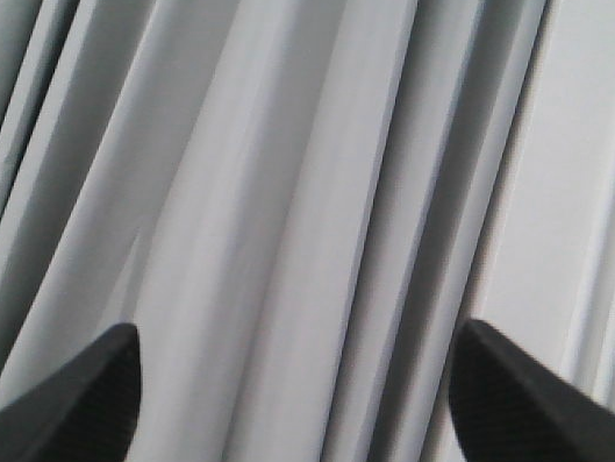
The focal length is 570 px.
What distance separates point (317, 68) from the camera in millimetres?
734

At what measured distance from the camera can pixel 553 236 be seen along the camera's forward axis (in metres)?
0.672

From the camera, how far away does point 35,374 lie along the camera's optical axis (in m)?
0.672

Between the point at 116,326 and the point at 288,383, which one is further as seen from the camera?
the point at 288,383

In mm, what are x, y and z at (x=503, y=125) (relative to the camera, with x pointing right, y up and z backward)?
(238, 128, -688)

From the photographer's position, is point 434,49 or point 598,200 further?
point 434,49

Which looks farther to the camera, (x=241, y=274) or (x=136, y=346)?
(x=241, y=274)

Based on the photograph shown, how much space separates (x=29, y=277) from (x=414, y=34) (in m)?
0.560

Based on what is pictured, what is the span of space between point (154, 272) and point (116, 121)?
0.194 meters

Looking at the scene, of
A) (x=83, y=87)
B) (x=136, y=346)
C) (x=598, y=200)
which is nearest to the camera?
(x=136, y=346)

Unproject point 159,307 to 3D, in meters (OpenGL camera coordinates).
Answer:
(-0.185, -0.096, -0.717)

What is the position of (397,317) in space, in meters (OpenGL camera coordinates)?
(0.108, -0.104, -0.695)

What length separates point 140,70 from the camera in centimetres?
69.6

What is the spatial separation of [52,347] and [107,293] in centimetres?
8.5

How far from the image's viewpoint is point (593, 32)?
67.9 centimetres

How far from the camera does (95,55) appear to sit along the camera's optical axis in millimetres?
712

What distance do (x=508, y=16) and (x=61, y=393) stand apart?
2.407ft

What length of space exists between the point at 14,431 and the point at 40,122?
0.691 m

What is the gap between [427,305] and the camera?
2.325ft

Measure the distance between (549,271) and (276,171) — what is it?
0.348 metres

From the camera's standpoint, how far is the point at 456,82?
694 mm

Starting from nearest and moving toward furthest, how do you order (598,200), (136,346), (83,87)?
(136,346) → (598,200) → (83,87)

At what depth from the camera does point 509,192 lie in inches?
27.20
